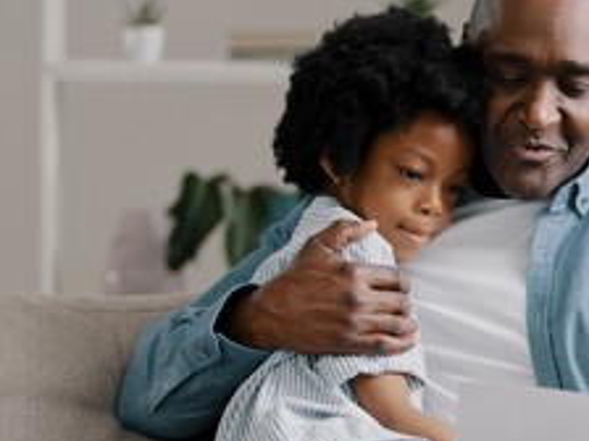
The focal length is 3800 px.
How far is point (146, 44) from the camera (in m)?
6.47
